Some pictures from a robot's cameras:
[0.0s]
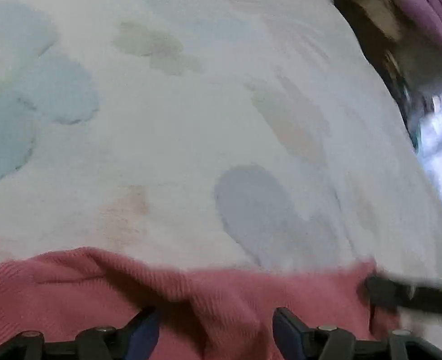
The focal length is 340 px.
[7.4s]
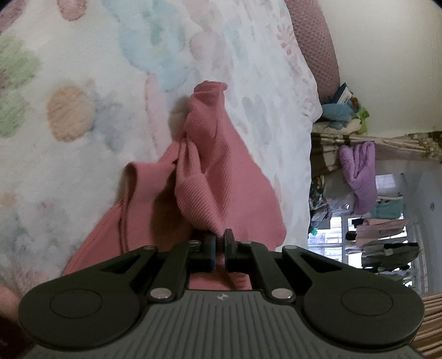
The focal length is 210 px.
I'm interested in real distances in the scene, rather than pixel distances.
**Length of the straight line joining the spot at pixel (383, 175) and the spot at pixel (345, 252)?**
The distance separating the spot at pixel (383, 175) and the spot at pixel (345, 252) is roughly 1276 millimetres.

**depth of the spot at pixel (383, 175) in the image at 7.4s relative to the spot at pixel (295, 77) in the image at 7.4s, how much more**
Measured from the camera, the spot at pixel (383, 175) in the image at 7.4s sits behind the spot at pixel (295, 77) in the image at 7.4s by 572 millimetres.

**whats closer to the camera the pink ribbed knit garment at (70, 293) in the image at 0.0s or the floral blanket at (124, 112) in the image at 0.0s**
Weighing the pink ribbed knit garment at (70, 293) in the image at 0.0s against the floral blanket at (124, 112) in the image at 0.0s for camera distance, the nearer is the pink ribbed knit garment.

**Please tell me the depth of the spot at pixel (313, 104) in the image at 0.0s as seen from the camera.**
The spot at pixel (313, 104) in the image at 0.0s lies at roughly 414 millimetres from the camera.

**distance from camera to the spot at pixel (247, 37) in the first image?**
The scene depth at the spot at pixel (247, 37) in the first image is 389 millimetres.

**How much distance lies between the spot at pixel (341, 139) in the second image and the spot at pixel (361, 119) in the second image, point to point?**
A string stretched from the spot at pixel (341, 139) in the second image to the spot at pixel (361, 119) in the second image would measure 605 millimetres.

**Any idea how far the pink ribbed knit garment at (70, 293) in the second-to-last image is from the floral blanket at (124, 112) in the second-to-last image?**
A straight line from the pink ribbed knit garment at (70, 293) in the second-to-last image to the floral blanket at (124, 112) in the second-to-last image would be 113 millimetres long.

